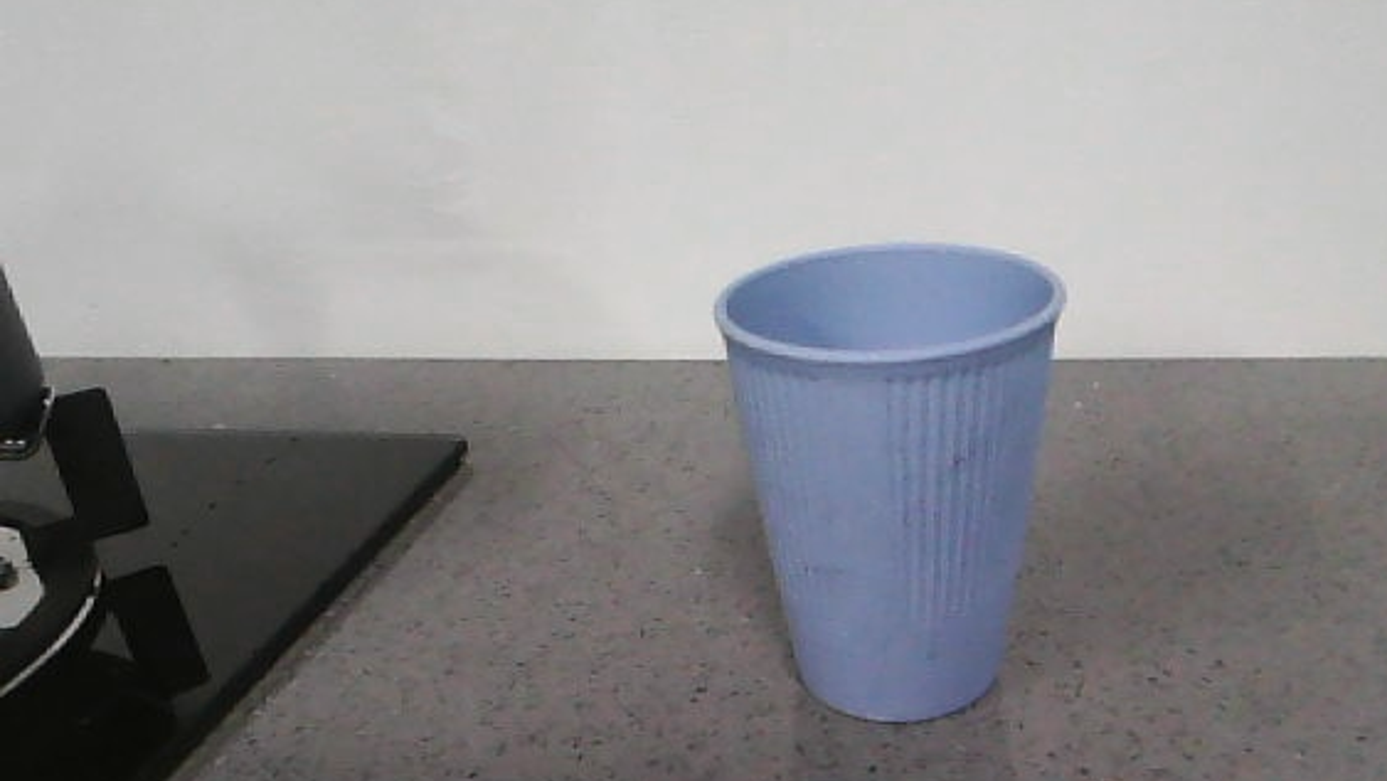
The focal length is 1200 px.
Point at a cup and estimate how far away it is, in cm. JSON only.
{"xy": [890, 368], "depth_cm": 24.9}
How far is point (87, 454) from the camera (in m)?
0.385
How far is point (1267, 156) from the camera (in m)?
0.479
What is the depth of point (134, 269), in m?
0.596
